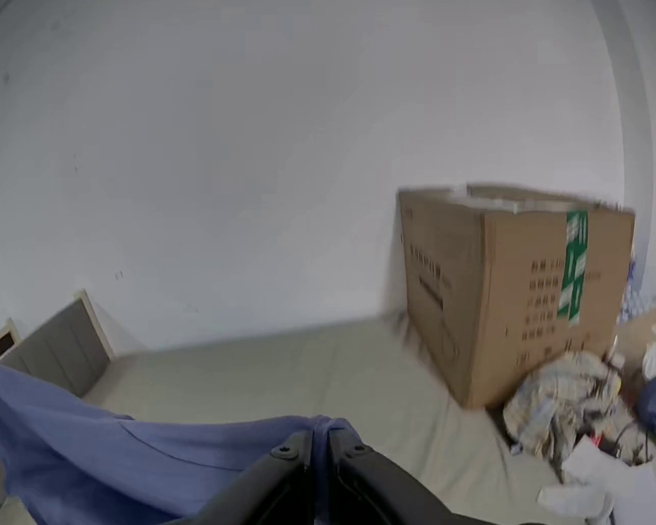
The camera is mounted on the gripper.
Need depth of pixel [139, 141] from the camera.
95.1 centimetres
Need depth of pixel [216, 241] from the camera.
107.9 centimetres
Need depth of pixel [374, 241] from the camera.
110.0 centimetres
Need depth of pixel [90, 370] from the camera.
98.3 centimetres
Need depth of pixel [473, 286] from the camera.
55.5 centimetres
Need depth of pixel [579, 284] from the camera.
51.5 centimetres
